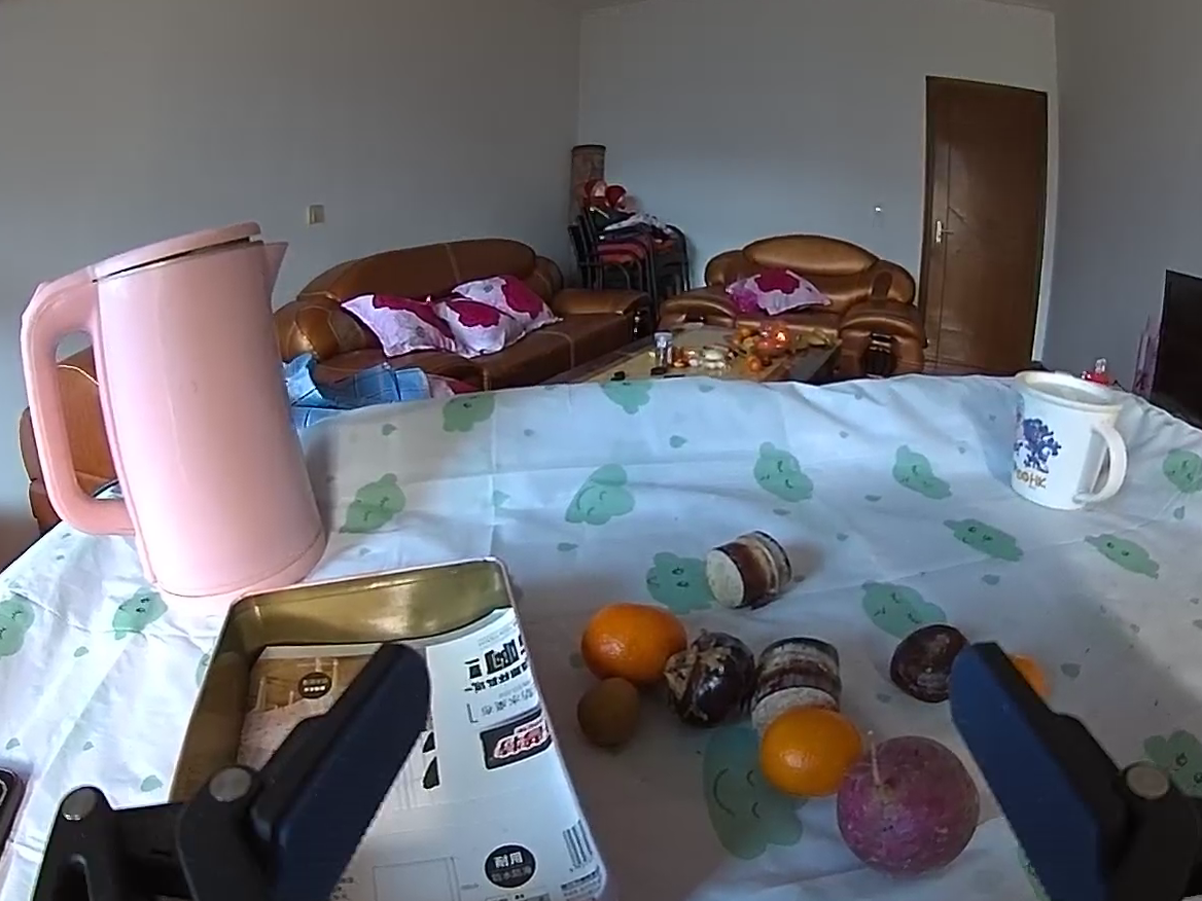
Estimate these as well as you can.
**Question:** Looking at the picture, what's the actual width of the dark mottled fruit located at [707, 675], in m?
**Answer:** 0.039

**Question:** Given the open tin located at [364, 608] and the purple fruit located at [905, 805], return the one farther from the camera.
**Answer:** open tin

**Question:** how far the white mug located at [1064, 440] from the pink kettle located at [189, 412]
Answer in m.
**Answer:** 0.604

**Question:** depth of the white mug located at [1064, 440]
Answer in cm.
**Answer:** 43.3

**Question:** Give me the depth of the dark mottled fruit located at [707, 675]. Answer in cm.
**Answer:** 24.6

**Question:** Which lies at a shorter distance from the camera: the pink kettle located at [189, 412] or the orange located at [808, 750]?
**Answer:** orange

